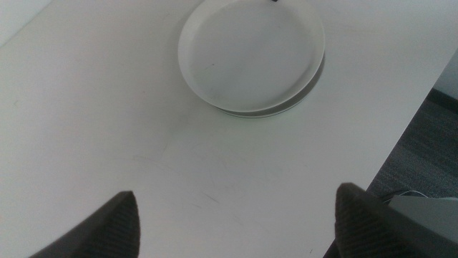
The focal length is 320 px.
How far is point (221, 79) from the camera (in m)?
0.449
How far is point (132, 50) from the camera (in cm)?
51.5
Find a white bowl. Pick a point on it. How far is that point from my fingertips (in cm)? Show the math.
Where the fingertips would meet: at (242, 208), depth ~ 11.9 cm
White bowl: at (252, 43), depth ~ 46.8 cm
Forward = object depth - fingertip depth = 46.8 - 11.9 = 34.9 cm
Right of the fingertips ~ 2.5 cm
Down from the fingertips ~ -15.5 cm
Total distance = sqrt(forward**2 + right**2 + down**2) = sqrt(34.9**2 + 2.5**2 + (-15.5)**2) = 38.3 cm
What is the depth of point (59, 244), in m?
0.081
